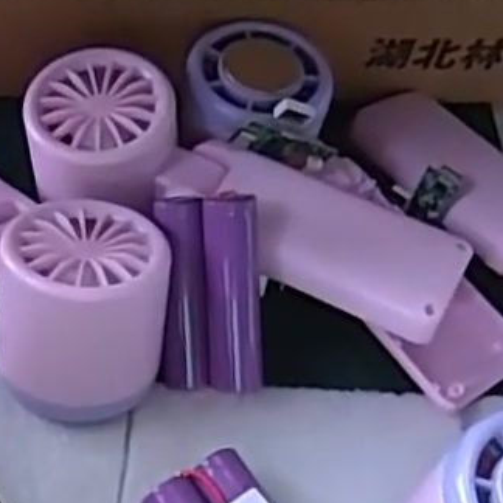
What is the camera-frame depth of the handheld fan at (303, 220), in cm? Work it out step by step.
Opposite edges: (24, 96), (464, 271)
Actual span parallel to the image plane: about 17.1 cm
Span in the image = sqrt((464 - 24)^2 + (271 - 96)^2) = 474 px
Focal length: about 1010 px
Distance = focal length * actual span / span in the image = 1010 * 17.1 / 474 = 36.4 cm
